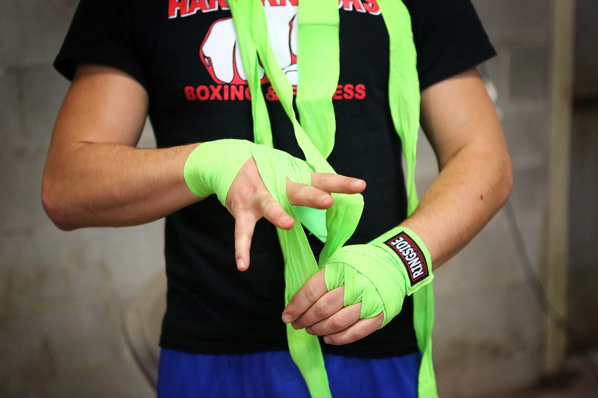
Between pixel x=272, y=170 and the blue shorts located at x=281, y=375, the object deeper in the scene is the blue shorts located at x=281, y=375.
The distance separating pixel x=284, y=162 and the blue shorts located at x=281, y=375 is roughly 0.33m.
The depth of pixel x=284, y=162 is 0.89m.
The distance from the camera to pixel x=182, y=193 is 0.95m.
